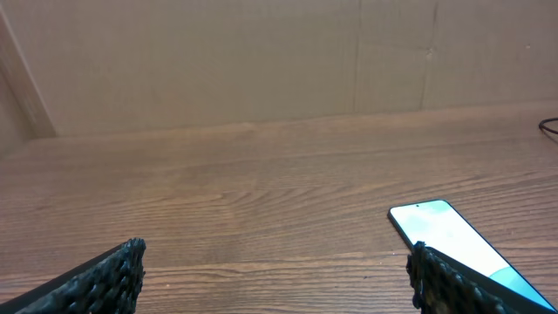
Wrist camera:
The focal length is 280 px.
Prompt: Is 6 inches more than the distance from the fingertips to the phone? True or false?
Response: false

